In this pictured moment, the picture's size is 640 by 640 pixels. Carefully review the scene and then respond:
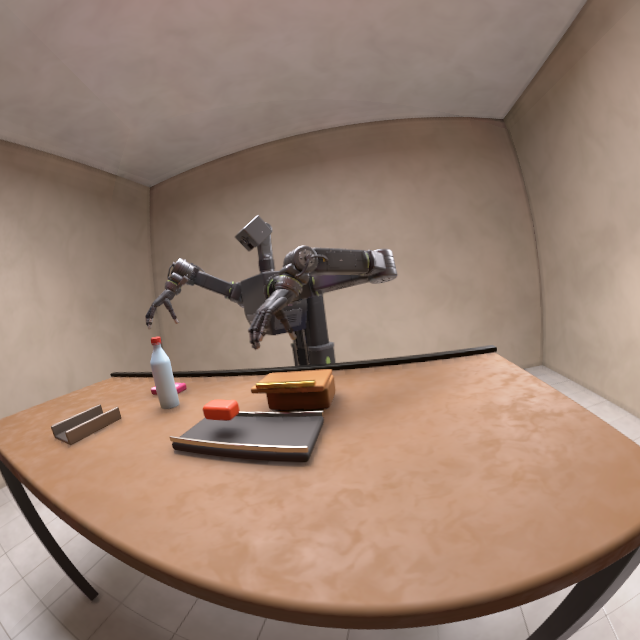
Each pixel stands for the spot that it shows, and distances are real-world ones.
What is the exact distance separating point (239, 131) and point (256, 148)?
405 millimetres

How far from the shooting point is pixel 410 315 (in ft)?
9.17

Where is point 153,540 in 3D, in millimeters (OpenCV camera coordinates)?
(-187, 248, 207)

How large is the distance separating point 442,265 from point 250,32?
2706mm

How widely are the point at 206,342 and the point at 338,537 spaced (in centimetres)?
337.0

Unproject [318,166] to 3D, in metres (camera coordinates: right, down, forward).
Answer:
(-0.017, -1.692, 2.782)

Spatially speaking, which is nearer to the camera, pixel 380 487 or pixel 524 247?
pixel 380 487

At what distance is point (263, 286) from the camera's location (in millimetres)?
974

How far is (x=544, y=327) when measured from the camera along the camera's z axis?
2.48 metres

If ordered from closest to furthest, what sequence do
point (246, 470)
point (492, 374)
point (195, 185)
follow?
point (246, 470)
point (492, 374)
point (195, 185)

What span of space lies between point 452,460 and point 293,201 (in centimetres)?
300.0

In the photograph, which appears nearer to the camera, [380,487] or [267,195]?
[380,487]

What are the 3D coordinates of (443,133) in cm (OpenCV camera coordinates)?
(139.1, -210.1, 246.6)

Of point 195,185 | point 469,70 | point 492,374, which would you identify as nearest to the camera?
point 492,374

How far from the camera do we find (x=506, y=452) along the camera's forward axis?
0.971 ft

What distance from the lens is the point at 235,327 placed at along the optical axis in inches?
125.03

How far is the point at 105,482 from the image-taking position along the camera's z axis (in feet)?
0.99

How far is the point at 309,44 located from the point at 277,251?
210.4 cm

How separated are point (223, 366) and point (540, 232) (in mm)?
4003

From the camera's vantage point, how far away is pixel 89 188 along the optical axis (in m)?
2.18

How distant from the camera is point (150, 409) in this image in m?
0.64

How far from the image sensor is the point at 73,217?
79.44 inches

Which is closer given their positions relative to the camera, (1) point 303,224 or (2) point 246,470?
(2) point 246,470
